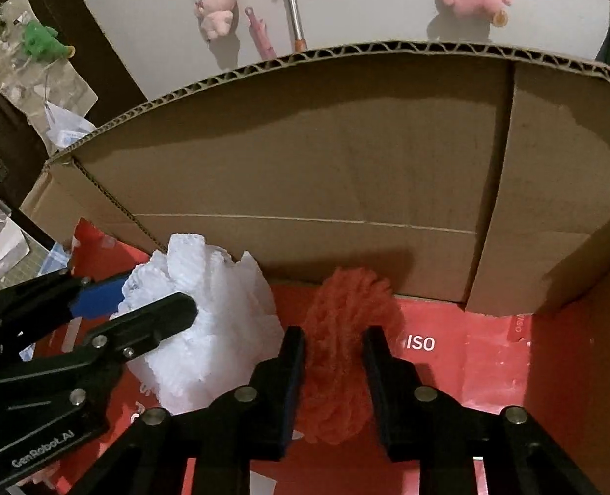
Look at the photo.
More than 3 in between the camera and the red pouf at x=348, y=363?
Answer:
Yes
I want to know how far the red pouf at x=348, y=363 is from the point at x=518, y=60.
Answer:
~4.4 in
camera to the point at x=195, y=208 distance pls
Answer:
~5.8 in
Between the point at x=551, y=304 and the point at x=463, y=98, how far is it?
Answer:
~4.8 in
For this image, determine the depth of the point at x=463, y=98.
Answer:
~2.3 in
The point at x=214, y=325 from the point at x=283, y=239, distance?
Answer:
~2.2 in
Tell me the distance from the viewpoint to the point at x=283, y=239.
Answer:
~5.8 in
